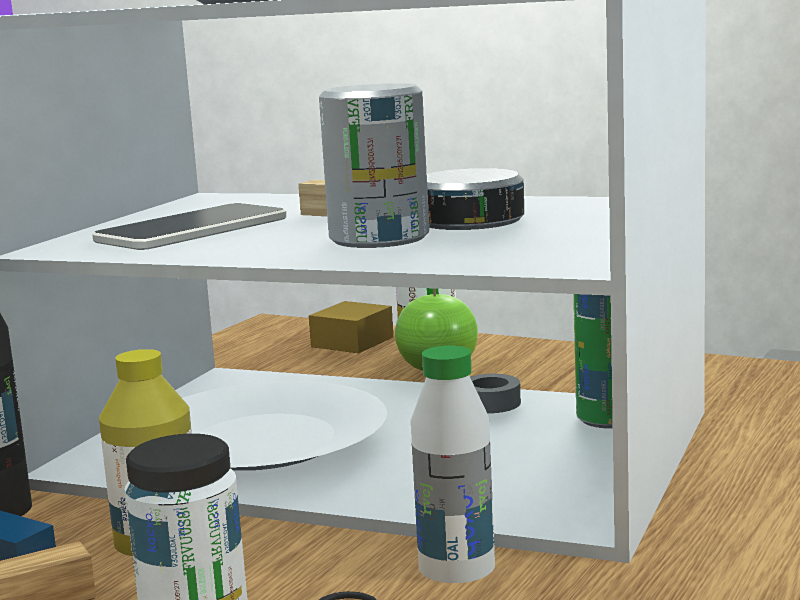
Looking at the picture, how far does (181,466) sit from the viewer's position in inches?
27.51

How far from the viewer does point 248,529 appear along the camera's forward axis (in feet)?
2.860

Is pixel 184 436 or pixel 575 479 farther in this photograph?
pixel 575 479

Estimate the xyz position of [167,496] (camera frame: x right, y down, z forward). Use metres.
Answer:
(-0.131, 0.110, 0.701)

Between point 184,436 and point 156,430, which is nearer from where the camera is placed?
point 184,436

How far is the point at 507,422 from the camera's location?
1028 millimetres

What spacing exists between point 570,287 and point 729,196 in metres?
2.947

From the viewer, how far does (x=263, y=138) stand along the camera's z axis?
10.638 feet

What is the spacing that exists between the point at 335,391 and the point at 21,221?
300mm

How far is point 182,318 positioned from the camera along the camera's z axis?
1172 millimetres

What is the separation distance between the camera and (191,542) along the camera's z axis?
0.706 meters

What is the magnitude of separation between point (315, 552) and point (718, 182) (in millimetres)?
2931

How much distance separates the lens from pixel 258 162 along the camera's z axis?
128.09 inches

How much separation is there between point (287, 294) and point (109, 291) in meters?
2.286

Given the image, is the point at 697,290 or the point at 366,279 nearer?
the point at 366,279

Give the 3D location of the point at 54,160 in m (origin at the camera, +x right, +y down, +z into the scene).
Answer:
(-0.274, -0.111, 0.989)

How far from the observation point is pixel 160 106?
1.124 m
